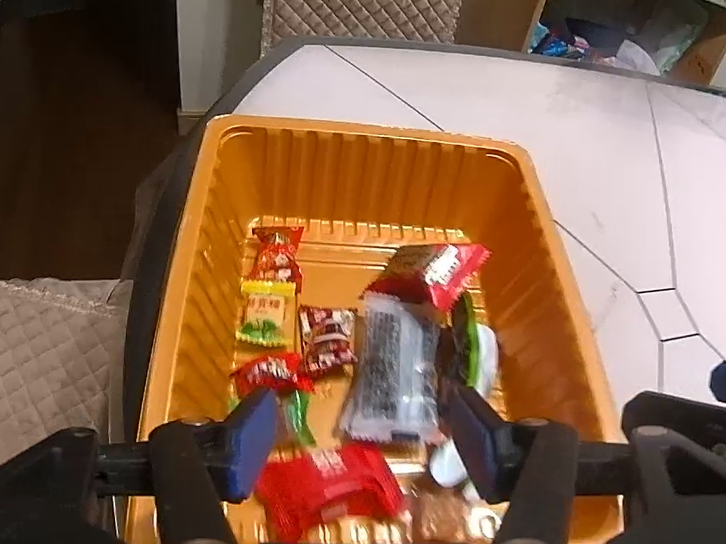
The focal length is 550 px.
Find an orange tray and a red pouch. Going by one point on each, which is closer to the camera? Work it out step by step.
Orange tray: pixel (365, 189), depth: about 36.2 cm
Red pouch: pixel (422, 272), depth: about 30.4 cm
Comparison: 30.4 < 36.2
Answer: red pouch
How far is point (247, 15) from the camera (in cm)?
130.3
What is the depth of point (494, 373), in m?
0.304
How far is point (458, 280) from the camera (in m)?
0.303
